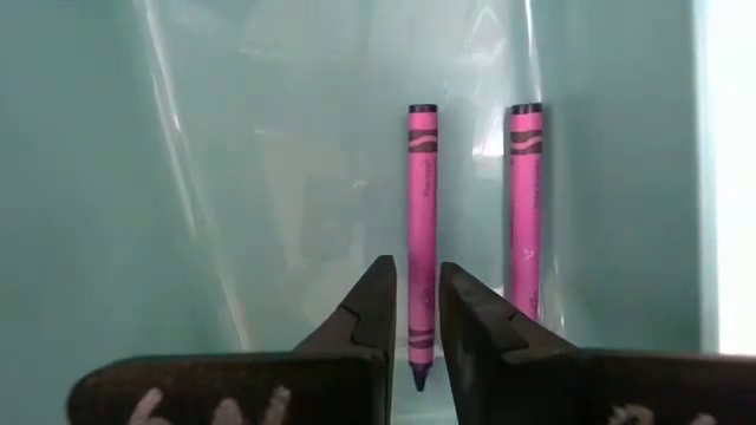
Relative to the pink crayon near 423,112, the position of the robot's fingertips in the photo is lower.
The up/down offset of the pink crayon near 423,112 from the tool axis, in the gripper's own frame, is 4 centimeters up.
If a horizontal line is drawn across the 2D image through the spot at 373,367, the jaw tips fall above it.
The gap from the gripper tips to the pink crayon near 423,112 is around 5 centimeters.
